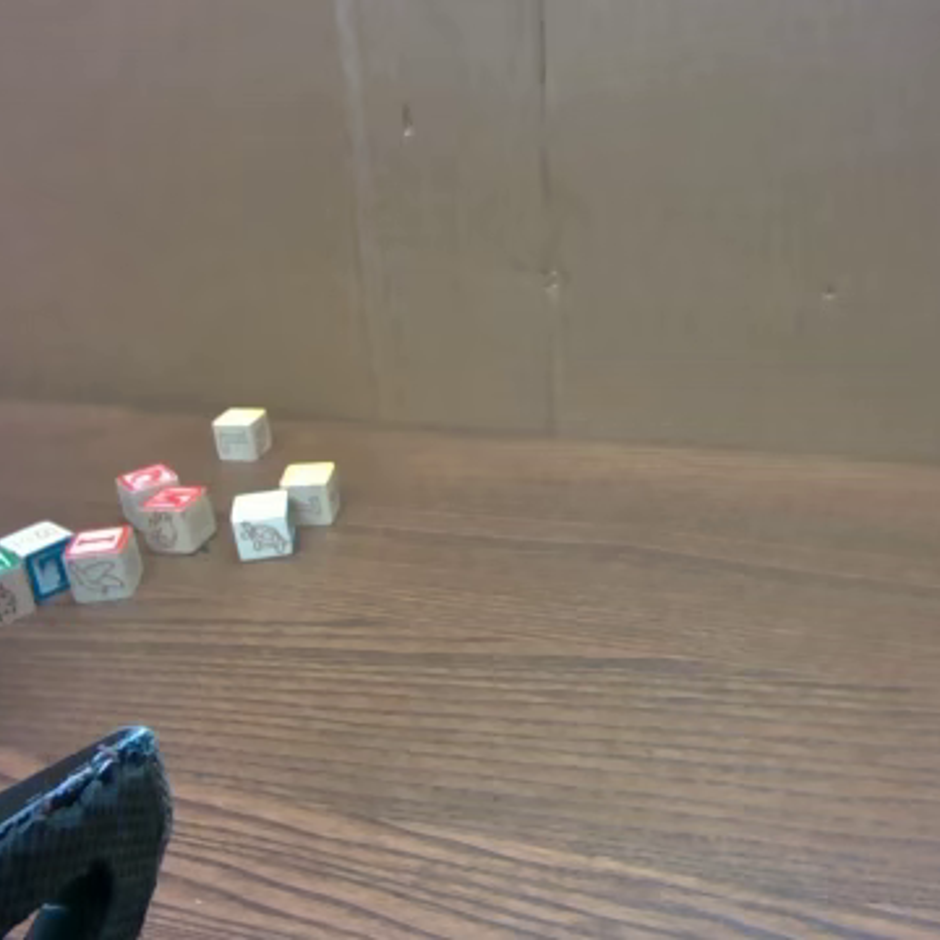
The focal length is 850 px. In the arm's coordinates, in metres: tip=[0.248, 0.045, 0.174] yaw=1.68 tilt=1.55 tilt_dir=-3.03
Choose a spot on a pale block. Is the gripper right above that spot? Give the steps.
Pale block: at (103, 557)
Where the gripper would land: below the image
Gap right in the image ≈ -0.257 m
Gap up in the image ≈ 0.315 m
Image right, in the arm's axes = (cos(yaw), sin(yaw)) = (cos(1.68), sin(1.68)) = (-0.109, 0.994)
Image up, in the arm's axes = (-sin(yaw), cos(yaw)) = (-0.994, -0.109)
Move = gap right × image right + gap up × image up = -0.257 × (-0.109, 0.994) + 0.315 × (-0.994, -0.109) = (-0.285, -0.290) m
Goal = tip + move = (0.248, 0.045) + (-0.285, -0.290) = (-0.037, -0.245) m
Length of the move = √((-0.285)² + (-0.290)²) = 0.407 m
Lined up (within 0.02 m)? 0.407 ≥ 0.02, so no
